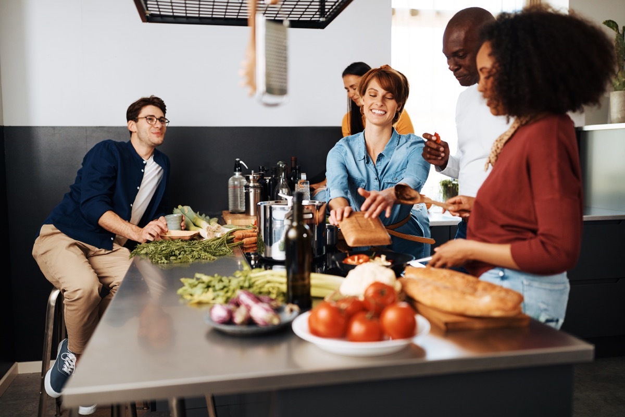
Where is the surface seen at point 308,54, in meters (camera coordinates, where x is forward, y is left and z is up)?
(3.97, 0.03, 1.13)

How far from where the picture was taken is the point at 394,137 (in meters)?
2.56

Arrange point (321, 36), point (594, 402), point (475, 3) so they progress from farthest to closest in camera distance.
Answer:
point (475, 3), point (321, 36), point (594, 402)

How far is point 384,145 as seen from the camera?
101 inches

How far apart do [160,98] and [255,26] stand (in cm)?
274

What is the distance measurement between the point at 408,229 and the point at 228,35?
2079mm

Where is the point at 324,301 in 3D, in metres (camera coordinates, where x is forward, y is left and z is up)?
(1.30, -0.03, -0.22)

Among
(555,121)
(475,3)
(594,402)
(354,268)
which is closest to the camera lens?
(555,121)

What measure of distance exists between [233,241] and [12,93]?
2044 millimetres

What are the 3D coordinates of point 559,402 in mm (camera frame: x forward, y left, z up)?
(1215, -558, -437)

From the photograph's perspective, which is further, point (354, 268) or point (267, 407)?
point (354, 268)

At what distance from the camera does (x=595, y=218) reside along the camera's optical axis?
12.1ft

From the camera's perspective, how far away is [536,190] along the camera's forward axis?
4.37 ft

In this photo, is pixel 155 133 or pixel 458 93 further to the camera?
pixel 458 93

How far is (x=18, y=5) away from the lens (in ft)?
11.4

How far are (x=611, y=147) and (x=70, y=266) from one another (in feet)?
12.4

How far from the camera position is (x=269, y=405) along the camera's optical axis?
1.18m

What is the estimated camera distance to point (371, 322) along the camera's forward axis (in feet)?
3.74

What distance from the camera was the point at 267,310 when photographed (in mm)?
1260

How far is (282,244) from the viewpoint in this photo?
2008mm

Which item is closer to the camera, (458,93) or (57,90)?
(57,90)

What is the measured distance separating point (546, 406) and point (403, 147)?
1489 mm

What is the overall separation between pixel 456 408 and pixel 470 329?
0.20 metres
